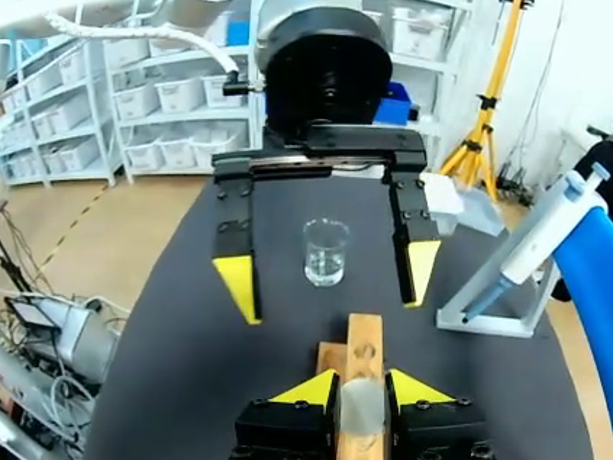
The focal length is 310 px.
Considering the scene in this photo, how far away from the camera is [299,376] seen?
346mm

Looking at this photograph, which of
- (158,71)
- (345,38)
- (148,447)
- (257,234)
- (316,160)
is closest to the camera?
(345,38)

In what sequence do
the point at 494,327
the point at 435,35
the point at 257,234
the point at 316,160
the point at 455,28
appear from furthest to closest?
the point at 455,28 → the point at 435,35 → the point at 257,234 → the point at 494,327 → the point at 316,160

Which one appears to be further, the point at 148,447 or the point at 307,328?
the point at 307,328

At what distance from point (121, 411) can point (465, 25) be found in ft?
7.271

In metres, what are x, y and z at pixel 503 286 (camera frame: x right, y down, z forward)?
(0.197, 0.054, 0.258)

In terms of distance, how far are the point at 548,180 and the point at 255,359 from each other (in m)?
2.802

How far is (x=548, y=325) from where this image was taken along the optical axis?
371 mm

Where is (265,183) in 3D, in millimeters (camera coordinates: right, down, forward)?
(-94, -106, 694)

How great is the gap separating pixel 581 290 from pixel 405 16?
165.6cm

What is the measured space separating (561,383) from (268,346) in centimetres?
43.6

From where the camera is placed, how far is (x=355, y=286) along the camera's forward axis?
1.503ft

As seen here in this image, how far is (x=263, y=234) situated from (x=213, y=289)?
14.5 centimetres

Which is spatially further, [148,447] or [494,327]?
[494,327]

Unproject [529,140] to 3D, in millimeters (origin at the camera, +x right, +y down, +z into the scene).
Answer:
(1809, -822, 1988)

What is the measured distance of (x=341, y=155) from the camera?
183 millimetres

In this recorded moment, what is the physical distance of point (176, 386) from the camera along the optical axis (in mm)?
331

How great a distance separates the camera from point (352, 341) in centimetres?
29.2

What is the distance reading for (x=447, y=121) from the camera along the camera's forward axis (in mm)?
1713

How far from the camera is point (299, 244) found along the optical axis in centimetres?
53.5

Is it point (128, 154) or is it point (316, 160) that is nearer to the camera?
point (316, 160)

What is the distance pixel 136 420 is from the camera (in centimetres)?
28.9

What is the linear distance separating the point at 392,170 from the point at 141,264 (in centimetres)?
171.2
